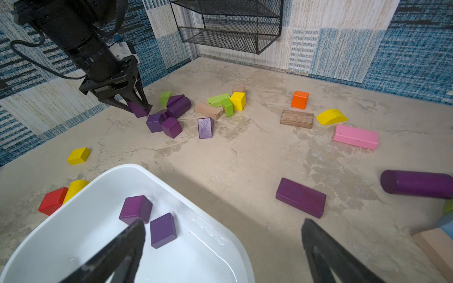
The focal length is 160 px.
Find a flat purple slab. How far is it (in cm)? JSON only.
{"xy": [301, 197], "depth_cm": 21.8}
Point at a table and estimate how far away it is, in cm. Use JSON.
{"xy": [244, 157], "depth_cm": 29.5}
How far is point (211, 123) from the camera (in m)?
0.342
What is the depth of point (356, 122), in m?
0.313
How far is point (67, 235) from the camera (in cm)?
21.0
